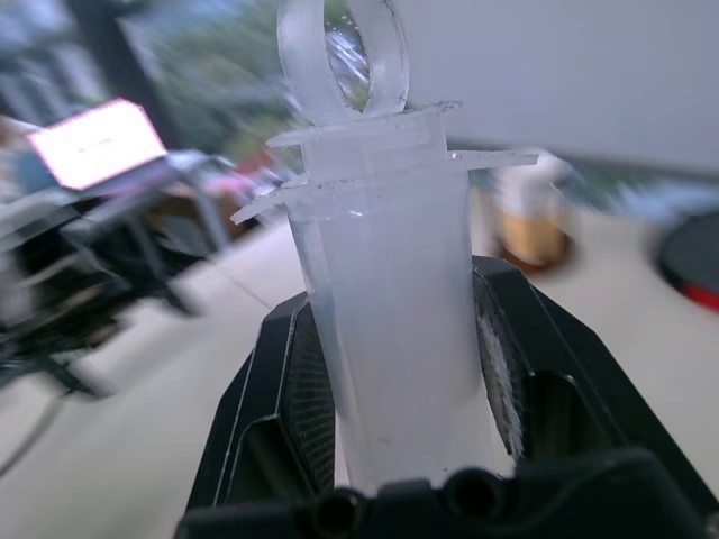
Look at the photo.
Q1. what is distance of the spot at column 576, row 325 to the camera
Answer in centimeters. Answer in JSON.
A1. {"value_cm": 6.7}

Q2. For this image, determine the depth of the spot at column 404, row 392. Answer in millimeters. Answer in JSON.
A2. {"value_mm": 87}

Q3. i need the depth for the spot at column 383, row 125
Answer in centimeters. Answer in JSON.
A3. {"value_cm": 7.5}

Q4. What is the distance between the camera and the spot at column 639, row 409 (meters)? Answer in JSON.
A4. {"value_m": 0.062}

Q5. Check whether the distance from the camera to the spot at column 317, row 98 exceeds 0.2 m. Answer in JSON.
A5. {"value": false}

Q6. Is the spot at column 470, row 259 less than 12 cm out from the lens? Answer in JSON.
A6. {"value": true}

